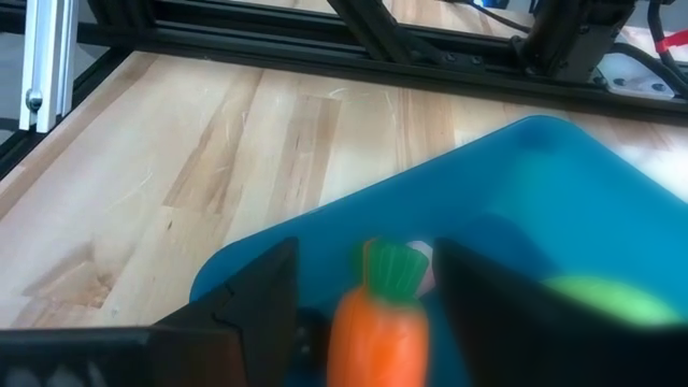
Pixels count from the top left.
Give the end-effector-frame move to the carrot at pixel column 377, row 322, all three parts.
The carrot at pixel column 377, row 322 is 0 cm right, 3 cm down and 0 cm forward.
